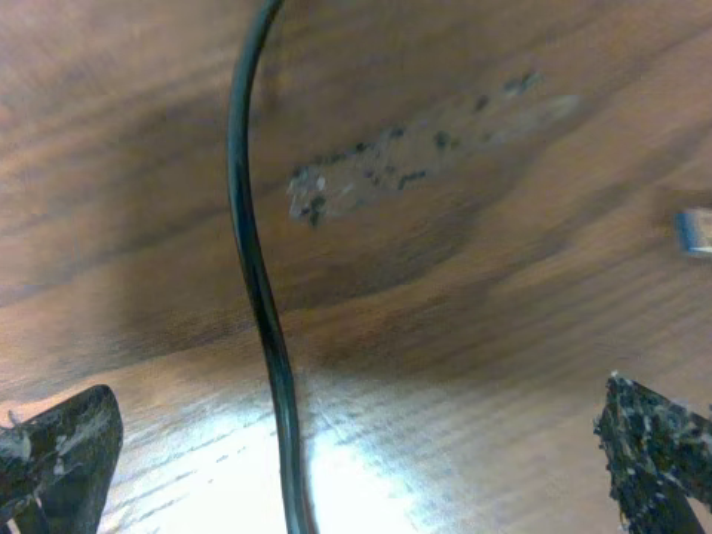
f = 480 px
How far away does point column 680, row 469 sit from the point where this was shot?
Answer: about 3 inches
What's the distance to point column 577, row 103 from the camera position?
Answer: about 5 inches
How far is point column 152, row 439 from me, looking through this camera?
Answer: about 5 inches
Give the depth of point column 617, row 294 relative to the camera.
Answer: about 5 inches
